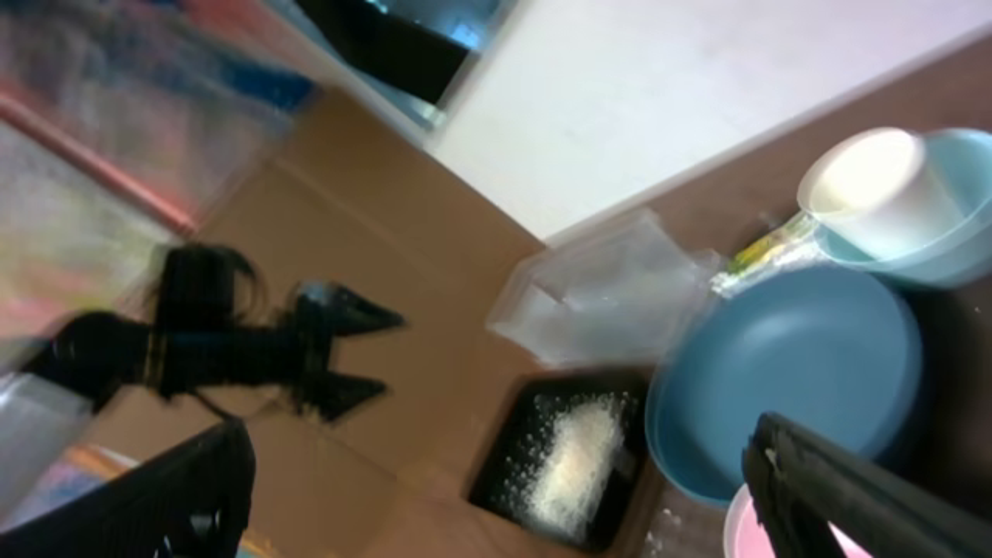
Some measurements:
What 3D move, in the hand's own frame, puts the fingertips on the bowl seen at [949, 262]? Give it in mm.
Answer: 296mm right, 55mm down and 229mm forward
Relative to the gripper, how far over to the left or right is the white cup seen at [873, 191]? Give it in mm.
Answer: 253mm right
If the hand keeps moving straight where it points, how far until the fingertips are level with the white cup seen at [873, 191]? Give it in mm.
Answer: about 256mm
